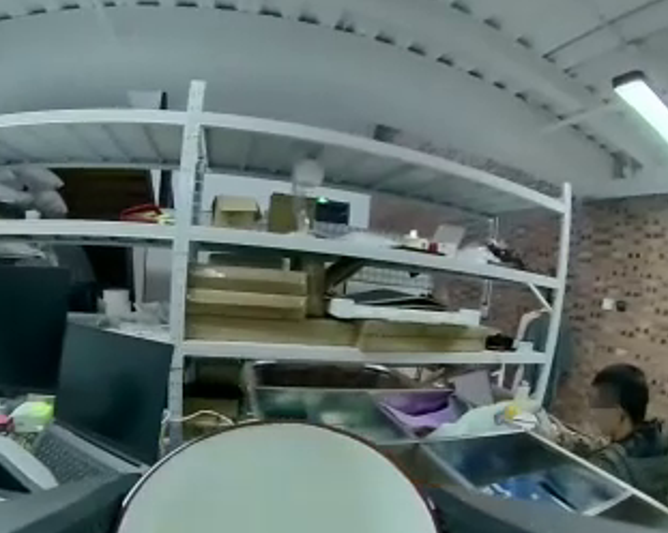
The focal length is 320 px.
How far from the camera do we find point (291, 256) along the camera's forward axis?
1.407m

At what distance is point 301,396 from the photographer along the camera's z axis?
575 millimetres

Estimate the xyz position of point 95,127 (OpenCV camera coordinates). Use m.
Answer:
(-0.908, -0.589, 1.057)

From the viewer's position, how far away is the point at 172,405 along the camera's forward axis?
1.023m

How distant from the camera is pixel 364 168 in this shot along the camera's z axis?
157.5 centimetres

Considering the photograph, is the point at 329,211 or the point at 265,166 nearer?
the point at 265,166

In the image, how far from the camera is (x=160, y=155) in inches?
56.68

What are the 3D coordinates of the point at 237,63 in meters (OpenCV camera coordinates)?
(-0.536, -1.237, 1.785)

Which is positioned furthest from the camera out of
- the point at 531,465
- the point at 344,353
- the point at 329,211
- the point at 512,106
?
the point at 329,211

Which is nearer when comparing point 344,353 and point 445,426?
point 445,426

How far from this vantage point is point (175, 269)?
1.039 metres

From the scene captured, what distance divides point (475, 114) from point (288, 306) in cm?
208.6

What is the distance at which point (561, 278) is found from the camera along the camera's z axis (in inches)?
65.32

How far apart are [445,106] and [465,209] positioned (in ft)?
2.490

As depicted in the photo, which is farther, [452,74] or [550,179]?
[550,179]

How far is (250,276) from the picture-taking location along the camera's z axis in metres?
1.149

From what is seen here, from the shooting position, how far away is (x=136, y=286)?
240.8 centimetres

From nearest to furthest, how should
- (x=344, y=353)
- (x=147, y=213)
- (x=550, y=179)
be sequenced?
(x=147, y=213), (x=344, y=353), (x=550, y=179)

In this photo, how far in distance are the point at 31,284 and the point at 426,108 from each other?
237.2 centimetres

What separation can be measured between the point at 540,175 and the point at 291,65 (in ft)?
7.125

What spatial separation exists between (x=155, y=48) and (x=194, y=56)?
0.818ft

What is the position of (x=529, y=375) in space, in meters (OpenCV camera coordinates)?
(1.903, 0.965, 2.816)

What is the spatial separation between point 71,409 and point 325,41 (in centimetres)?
224.9
